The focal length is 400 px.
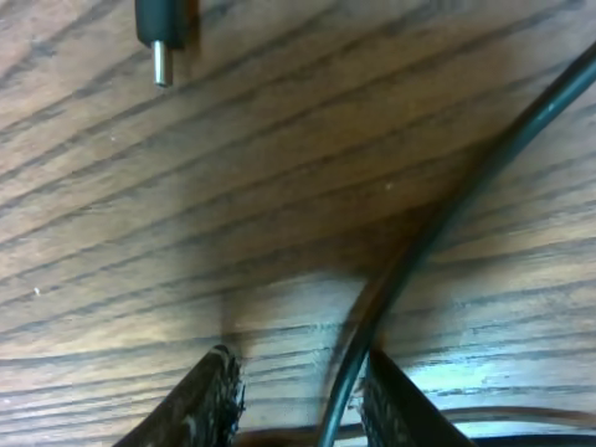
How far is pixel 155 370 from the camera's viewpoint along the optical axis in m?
0.110

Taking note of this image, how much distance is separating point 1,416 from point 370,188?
0.449 feet

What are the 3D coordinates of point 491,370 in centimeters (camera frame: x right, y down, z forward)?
(4.5, 3.4, 9.1)

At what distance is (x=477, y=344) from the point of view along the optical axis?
0.089 metres

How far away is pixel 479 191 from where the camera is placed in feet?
0.251

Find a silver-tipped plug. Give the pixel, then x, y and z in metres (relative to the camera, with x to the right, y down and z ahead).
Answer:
(163, 39), at (-0.023, -0.032, 0.070)

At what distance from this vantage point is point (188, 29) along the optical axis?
0.074m

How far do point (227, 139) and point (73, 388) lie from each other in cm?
9.0

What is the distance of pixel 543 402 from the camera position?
0.092m

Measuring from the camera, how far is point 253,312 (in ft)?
0.317

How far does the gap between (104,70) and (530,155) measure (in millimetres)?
84

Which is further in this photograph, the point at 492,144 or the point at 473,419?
the point at 473,419

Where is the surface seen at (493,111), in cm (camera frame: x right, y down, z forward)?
(3.5, -2.0, 7.1)

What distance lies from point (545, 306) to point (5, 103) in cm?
12.3

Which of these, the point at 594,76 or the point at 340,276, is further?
the point at 340,276

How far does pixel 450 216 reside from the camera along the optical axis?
7.9 cm

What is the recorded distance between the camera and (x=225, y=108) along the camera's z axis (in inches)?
3.12
